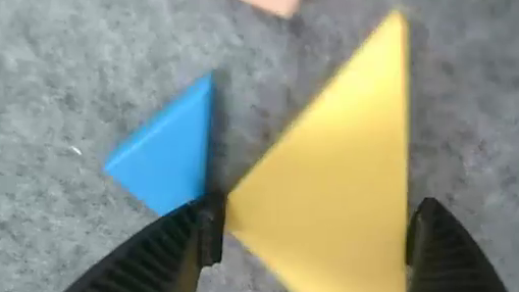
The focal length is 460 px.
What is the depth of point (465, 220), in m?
0.122
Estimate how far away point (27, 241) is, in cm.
13.2
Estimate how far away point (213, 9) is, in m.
0.099
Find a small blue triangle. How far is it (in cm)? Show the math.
Position in the image: (158, 164)
Edge pixels: (154, 117), (205, 179)
Size in the image = sqrt((205 - 154)**2 + (179 - 117)**2) = 80 px
Real size ~ 2.0 cm
Depth = focal length * real size / size in the image = 460 * 2.0 / 80 = 11.5 cm
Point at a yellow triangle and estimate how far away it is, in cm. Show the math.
Position in the image: (319, 208)
Edge pixels: (235, 189), (406, 192)
Size in the image = sqrt((406 - 235)**2 + (192 - 189)**2) = 171 px
Real size ~ 4.0 cm
Depth = focal length * real size / size in the image = 460 * 4.0 / 171 = 10.8 cm
